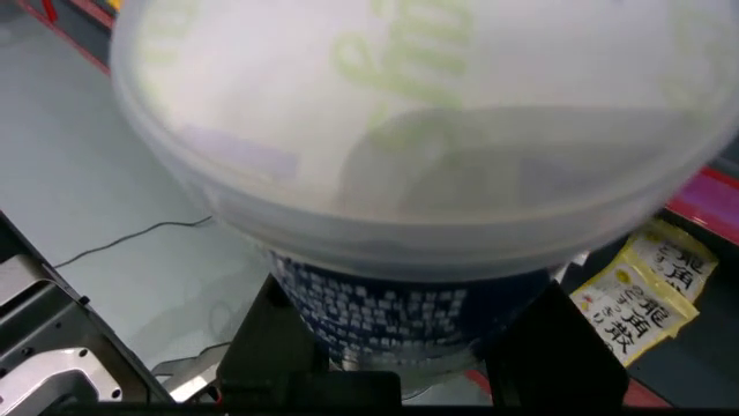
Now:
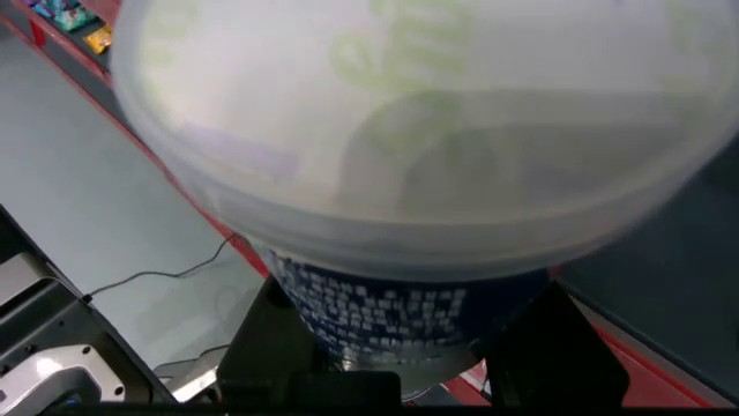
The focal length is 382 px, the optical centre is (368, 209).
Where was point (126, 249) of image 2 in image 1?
[146, 203]
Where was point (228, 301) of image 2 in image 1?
[243, 246]
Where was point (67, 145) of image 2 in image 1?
[87, 113]
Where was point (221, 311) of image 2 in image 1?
[237, 255]
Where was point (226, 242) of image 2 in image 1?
hidden
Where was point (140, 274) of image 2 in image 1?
[160, 225]
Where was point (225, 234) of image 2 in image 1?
hidden
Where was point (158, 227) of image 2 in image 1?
[176, 183]
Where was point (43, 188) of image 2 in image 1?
[66, 151]
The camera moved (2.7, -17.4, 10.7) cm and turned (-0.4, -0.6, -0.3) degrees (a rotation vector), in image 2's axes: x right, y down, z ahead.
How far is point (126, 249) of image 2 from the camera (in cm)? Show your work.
Same point in image 1: (146, 203)
Lens distortion: small
Corrected for the turn = (146, 203) rotated by (0.4, 0.6, 0.3) degrees = (151, 199)
Disparity in y = 199 - 249 = -50 px
Pixels from centre = 199 - 209 = -10 px
Depth = (focal length × move down - pixels from centre × move ahead) / disparity = (382 × (-17.4) - (-10) × 10.7) / (-50) = (-6646.8 - (-107)) / (-50) = -6539.8 / (-50) = 130.8 cm
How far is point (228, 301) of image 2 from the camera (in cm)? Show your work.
Same point in image 1: (243, 246)
Lens distortion: small
Corrected for the turn = (243, 246) rotated by (0.4, 0.6, 0.3) degrees = (247, 243)
Disparity in y = 243 - 301 = -58 px
Pixels from centre = 243 - 209 = 34 px
Depth = (focal length × move down - pixels from centre × move ahead) / disparity = (382 × (-17.4) - 34 × 10.7) / (-58) = (-6646.8 - 363.8) / (-58) = -7010.6 / (-58) = 120.9 cm
